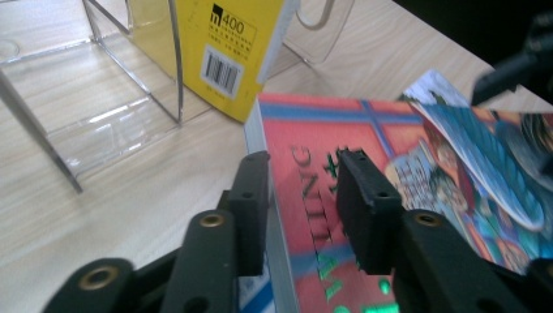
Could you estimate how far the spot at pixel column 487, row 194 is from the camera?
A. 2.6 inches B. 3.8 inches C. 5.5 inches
C
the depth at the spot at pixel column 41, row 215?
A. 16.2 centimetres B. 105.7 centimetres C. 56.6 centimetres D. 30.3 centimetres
A
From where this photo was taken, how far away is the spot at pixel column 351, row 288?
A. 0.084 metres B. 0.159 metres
A
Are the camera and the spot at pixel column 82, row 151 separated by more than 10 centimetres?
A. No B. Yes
B
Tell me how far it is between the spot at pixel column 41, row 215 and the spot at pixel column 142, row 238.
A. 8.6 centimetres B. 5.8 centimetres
B
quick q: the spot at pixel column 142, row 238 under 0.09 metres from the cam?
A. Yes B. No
B
